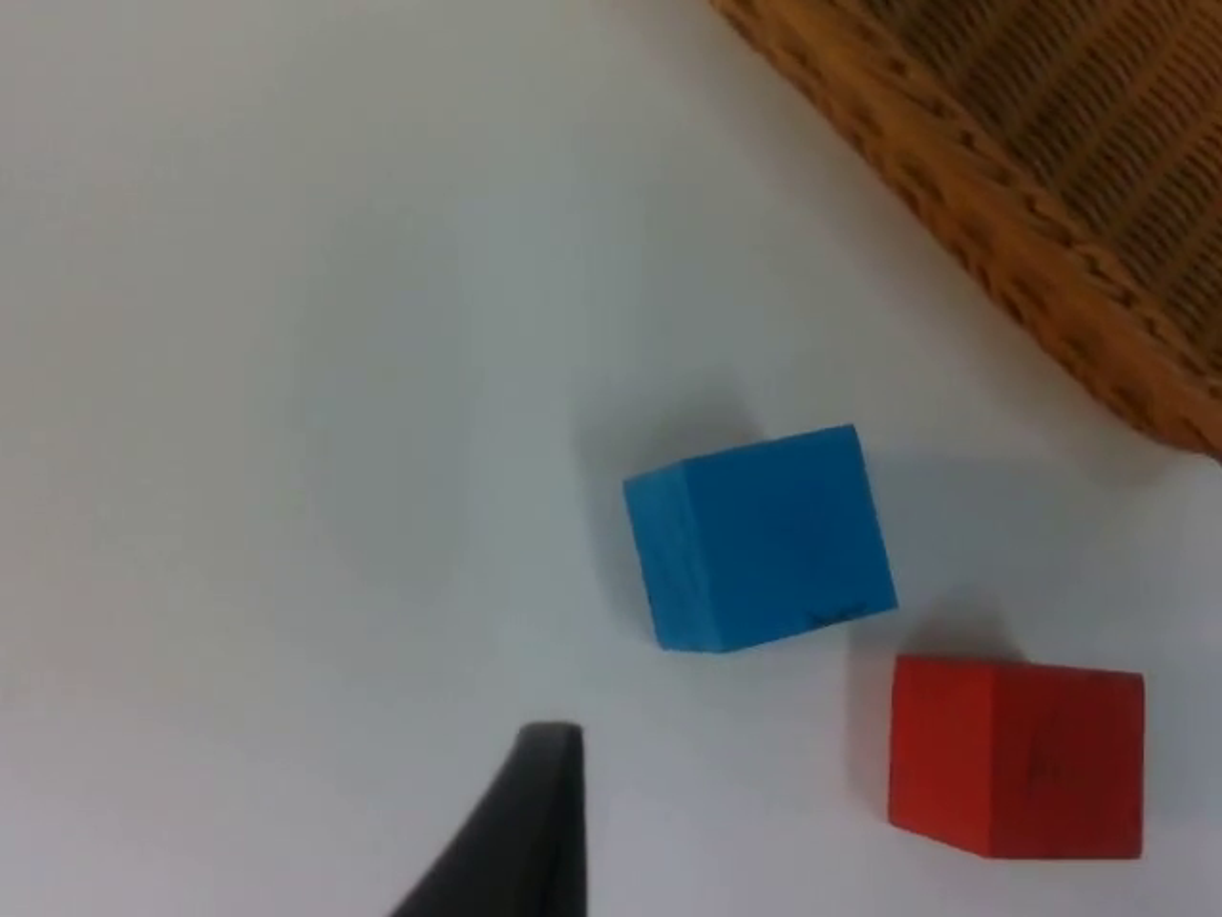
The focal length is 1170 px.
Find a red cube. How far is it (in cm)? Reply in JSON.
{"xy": [1016, 755], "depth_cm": 30.0}
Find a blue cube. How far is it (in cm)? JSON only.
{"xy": [760, 549], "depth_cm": 28.8}
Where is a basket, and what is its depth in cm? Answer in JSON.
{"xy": [1045, 132], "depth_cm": 37.5}
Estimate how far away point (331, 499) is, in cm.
30.5
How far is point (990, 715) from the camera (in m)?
0.300
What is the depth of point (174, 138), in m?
0.305
